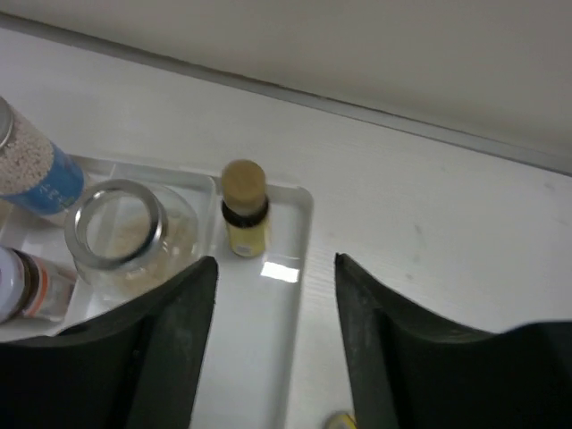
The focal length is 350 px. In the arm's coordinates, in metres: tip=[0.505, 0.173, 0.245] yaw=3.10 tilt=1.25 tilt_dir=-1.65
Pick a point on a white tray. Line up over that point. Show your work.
White tray: at (245, 374)
Where the gripper would land: (263, 314)
Error right in the image ≈ -0.017 m
Error up in the image ≈ -0.054 m
Image right, in the arm's axes = (cos(yaw), sin(yaw)) = (cos(3.10), sin(3.10)) = (-0.999, 0.042)
Image up, in the arm's axes = (-sin(yaw), cos(yaw)) = (-0.042, -0.999)
Move = error right · image right + error up · image up = -0.017 · (-0.999, 0.042) + (-0.054) · (-0.042, -0.999) = (0.019, 0.053) m
Goal = tip + move = (0.505, 0.173) + (0.019, 0.053) = (0.524, 0.226) m
Length of the move = √(0.019² + 0.053²) = 0.056 m
Lined up before moving (within 0.02 m)? 0.056 ≥ 0.02, so no
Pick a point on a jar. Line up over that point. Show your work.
Jar: at (130, 230)
Where the gripper would land: (263, 314)
Error right in the image ≈ -0.131 m
Error up in the image ≈ 0.077 m
Image right, in the arm's axes = (cos(yaw), sin(yaw)) = (cos(3.10), sin(3.10)) = (-0.999, 0.042)
Image up, in the arm's axes = (-sin(yaw), cos(yaw)) = (-0.042, -0.999)
Move = error right · image right + error up · image up = -0.131 · (-0.999, 0.042) + 0.077 · (-0.042, -0.999) = (0.128, -0.082) m
Goal = tip + move = (0.505, 0.173) + (0.128, -0.082) = (0.633, 0.091) m
Length of the move = √(0.128² + (-0.082)²) = 0.152 m
Lined up before moving (within 0.02 m)? 0.152 ≥ 0.02, so no
